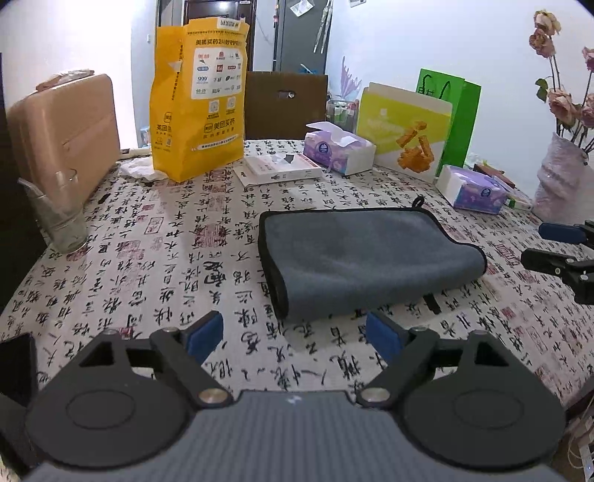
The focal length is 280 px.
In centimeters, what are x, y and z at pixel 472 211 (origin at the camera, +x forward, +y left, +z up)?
(49.6, -37.3, 7.6)

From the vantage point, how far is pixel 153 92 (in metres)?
0.417

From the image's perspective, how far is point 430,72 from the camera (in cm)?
56.0

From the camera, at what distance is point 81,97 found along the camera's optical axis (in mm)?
333

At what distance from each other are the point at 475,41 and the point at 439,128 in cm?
75.3

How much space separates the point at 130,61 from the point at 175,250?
2649 millimetres

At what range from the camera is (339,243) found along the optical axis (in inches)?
13.91

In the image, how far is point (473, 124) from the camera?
1.819ft

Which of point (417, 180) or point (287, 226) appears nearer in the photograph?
point (287, 226)

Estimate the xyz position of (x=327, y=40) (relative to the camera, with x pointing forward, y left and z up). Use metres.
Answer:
(2.413, -0.348, 2.266)

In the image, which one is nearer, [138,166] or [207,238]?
[207,238]

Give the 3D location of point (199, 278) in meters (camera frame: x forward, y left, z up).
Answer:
(0.302, 0.109, -0.035)

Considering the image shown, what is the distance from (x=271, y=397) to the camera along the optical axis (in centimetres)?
5.8

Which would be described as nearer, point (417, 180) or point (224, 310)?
point (224, 310)

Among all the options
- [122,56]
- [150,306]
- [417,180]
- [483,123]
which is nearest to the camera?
[150,306]

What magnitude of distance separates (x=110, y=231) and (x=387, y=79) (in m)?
1.794

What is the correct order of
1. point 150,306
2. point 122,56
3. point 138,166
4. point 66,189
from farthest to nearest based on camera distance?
point 122,56
point 138,166
point 66,189
point 150,306

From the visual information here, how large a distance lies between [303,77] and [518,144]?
3.051 ft

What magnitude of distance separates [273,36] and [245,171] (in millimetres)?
4434

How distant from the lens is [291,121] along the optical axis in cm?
119.5

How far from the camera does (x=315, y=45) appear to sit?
2.441m

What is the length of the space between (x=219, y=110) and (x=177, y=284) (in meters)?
0.328

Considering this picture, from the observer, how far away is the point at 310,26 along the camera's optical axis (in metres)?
2.294
